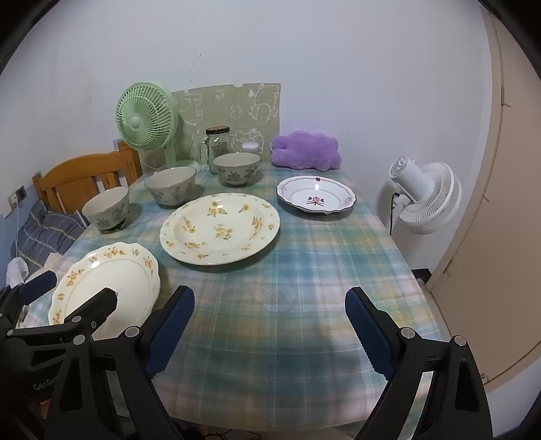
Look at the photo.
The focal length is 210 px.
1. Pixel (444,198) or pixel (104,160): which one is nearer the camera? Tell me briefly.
That's pixel (444,198).
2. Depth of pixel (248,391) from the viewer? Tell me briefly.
16.2 centimetres from the camera.
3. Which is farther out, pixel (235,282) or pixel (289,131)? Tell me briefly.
Pixel (289,131).
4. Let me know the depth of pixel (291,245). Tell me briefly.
Roughly 34.4 centimetres from the viewpoint.
